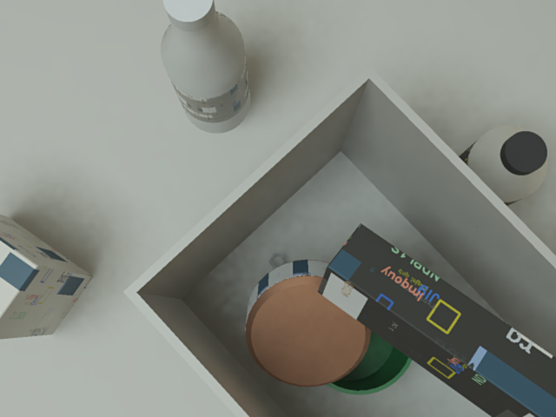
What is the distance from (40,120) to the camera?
70.3cm

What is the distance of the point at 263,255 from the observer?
2.246 ft

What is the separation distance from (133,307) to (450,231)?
0.276 m

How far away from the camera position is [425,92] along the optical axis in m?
0.707

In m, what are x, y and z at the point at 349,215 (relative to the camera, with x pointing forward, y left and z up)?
(0.689, -0.062, -0.006)

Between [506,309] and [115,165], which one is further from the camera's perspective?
[115,165]

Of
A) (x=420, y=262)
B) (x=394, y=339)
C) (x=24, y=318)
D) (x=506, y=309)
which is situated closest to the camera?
(x=394, y=339)

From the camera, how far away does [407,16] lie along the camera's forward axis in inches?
28.20

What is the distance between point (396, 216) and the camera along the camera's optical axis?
689 millimetres

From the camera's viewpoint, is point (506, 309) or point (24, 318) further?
point (506, 309)

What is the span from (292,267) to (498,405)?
15.9cm

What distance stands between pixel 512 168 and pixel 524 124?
0.154 meters

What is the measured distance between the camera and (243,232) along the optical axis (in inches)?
24.94

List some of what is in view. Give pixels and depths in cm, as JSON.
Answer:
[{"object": "bottle", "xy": [206, 64], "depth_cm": 54.0}]

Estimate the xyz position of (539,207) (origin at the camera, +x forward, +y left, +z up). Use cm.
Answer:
(69.3, -22.8, 0.1)

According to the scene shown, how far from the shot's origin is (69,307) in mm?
673

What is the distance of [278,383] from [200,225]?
0.813 feet

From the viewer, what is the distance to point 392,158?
57.7 centimetres
